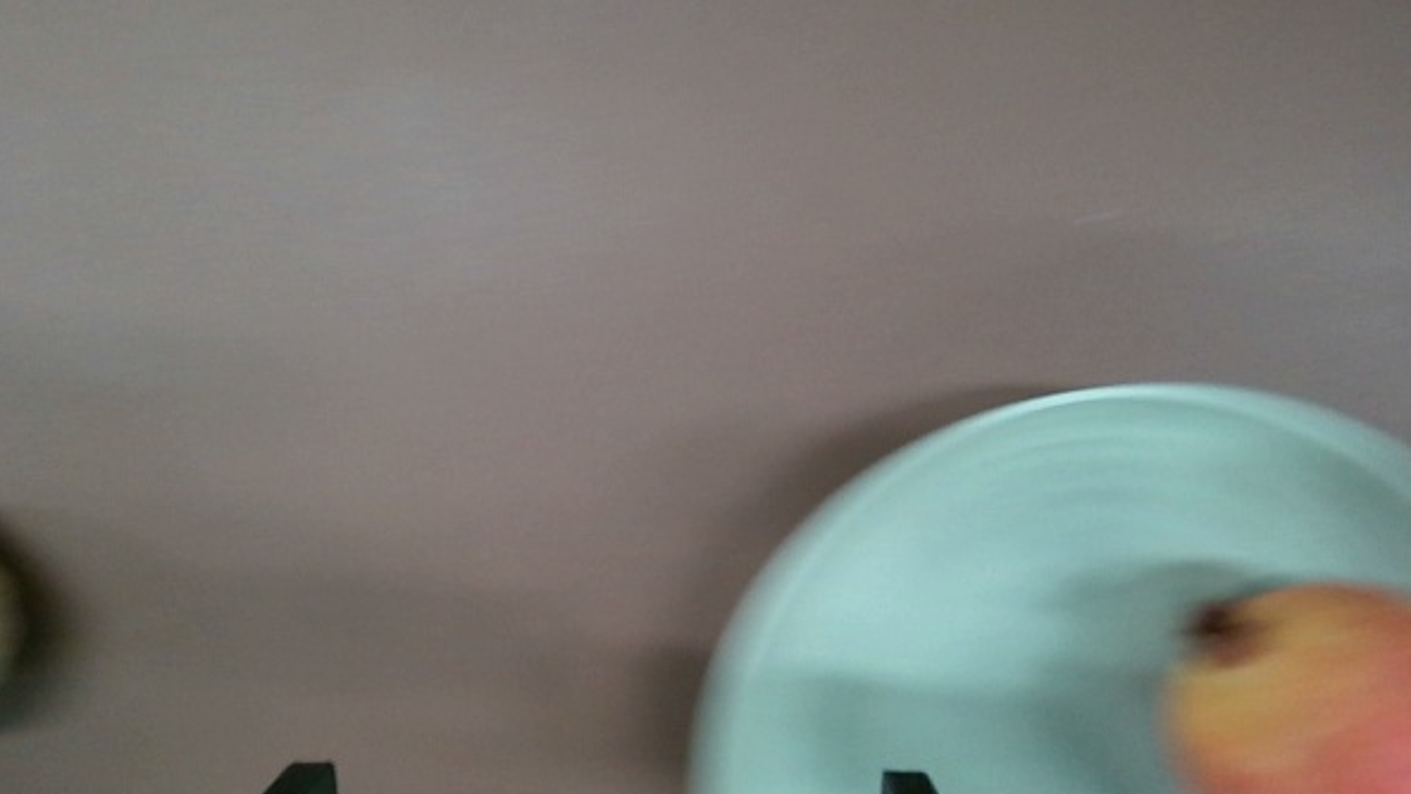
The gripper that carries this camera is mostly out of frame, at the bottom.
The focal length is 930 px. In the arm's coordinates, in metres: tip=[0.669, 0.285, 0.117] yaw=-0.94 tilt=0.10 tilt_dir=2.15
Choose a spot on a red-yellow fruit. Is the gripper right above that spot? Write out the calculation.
Red-yellow fruit: at (1300, 699)
Spot straight below the gripper: (677, 611)
Gap right in the picture ~ 0.150 m
Gap up in the picture ~ -0.005 m
Picture right, in the arm's axes = (cos(yaw), sin(yaw)) = (cos(-0.94), sin(-0.94)) = (0.590, -0.808)
Picture up, in the arm's axes = (-sin(yaw), cos(yaw)) = (0.808, 0.590)
Move = gap right * picture right + gap up * picture up = 0.150 * (0.590, -0.808) + (-0.005) * (0.808, 0.590) = (0.084, -0.124) m
Target = tip + move = (0.669, 0.285) + (0.084, -0.124) = (0.753, 0.161) m
Distance to move = sqrt(0.084**2 + (-0.124)**2) = 0.150 m
Lined up (within 0.02 m)? 0.150 >= 0.02, so no
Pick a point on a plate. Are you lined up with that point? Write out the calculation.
Plate: at (966, 625)
Spot straight below the gripper: (677, 611)
Gap right in the picture ~ 0.082 m
Gap up in the picture ~ -0.001 m
Picture right, in the arm's axes = (cos(yaw), sin(yaw)) = (cos(-0.94), sin(-0.94)) = (0.590, -0.808)
Picture up, in the arm's axes = (-sin(yaw), cos(yaw)) = (0.808, 0.590)
Move = gap right * picture right + gap up * picture up = 0.082 * (0.590, -0.808) + (-0.001) * (0.808, 0.590) = (0.048, -0.067) m
Target = tip + move = (0.669, 0.285) + (0.048, -0.067) = (0.717, 0.218) m
Distance to move = sqrt(0.048**2 + (-0.067)**2) = 0.082 m
Lined up (within 0.02 m)? 0.082 >= 0.02, so no
